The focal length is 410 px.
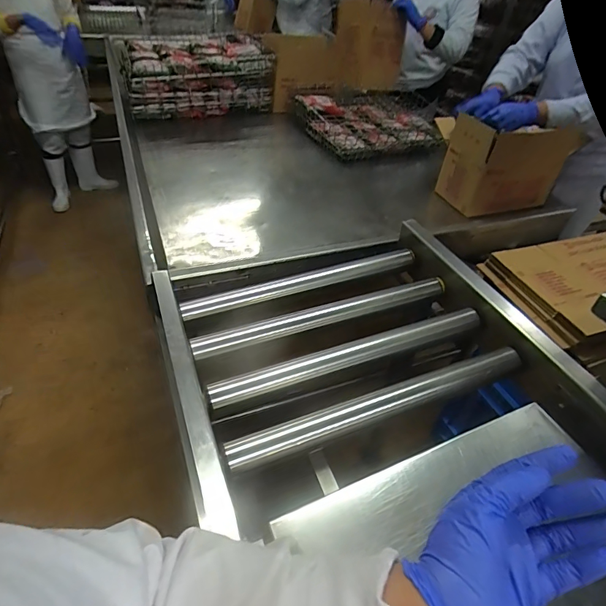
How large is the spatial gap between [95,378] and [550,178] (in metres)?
1.75

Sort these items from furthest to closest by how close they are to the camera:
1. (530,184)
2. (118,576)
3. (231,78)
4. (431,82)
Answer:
1. (431,82)
2. (231,78)
3. (530,184)
4. (118,576)

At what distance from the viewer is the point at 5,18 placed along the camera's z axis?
183.9cm

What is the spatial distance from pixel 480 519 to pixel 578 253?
3.402 feet

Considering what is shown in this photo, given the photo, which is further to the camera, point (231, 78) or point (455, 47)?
point (455, 47)

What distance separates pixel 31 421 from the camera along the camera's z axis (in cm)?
149.9

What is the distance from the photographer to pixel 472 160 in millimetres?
1003

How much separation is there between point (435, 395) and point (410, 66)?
5.308 feet

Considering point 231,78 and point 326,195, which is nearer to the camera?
point 326,195

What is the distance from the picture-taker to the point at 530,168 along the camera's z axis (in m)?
1.00

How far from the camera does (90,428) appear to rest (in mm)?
1521

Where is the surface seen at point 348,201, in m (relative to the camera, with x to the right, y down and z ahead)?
(0.123, -0.273, 1.086)

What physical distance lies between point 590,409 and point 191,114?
1.44 metres

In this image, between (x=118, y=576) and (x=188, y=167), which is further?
(x=188, y=167)

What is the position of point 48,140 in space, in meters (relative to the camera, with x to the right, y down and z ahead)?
(-1.469, -0.941, 2.341)

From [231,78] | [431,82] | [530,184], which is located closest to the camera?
[530,184]

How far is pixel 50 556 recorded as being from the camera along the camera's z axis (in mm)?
222

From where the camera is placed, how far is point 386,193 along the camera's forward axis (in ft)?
4.75

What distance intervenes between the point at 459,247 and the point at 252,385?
710 mm

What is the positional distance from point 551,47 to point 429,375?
106.0 cm

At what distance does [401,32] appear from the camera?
5.106 ft

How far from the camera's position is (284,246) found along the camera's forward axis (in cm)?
100.2

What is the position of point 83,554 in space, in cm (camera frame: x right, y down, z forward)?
(-12.7, 14.5, 23.7)
